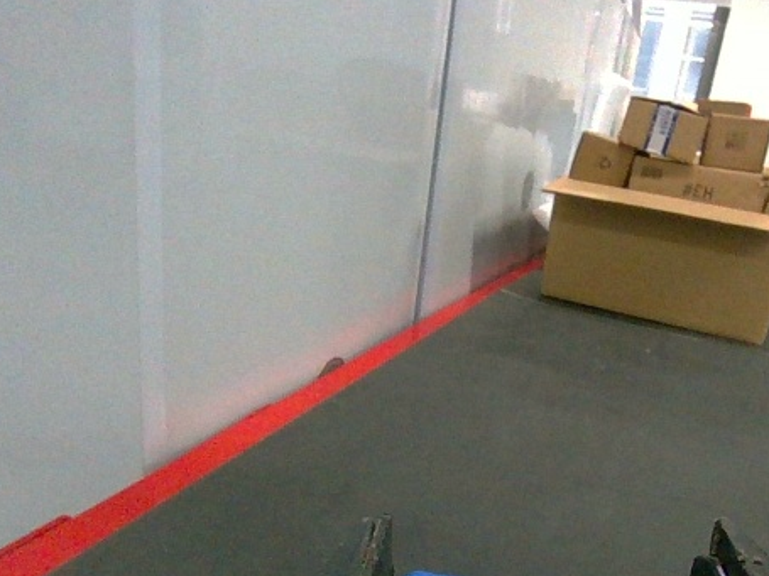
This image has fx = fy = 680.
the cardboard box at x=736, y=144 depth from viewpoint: 1304 mm.
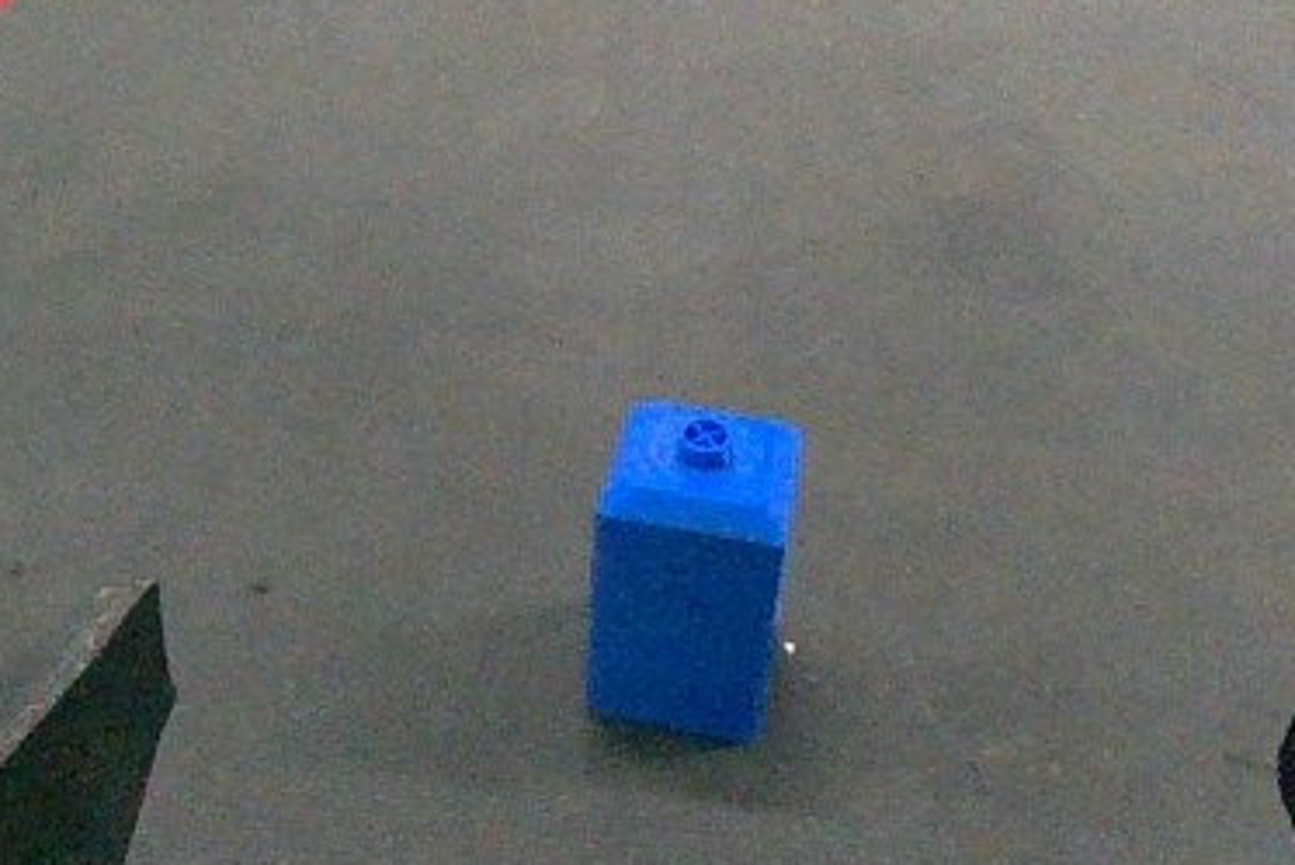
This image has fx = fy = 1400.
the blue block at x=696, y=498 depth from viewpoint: 328 mm.
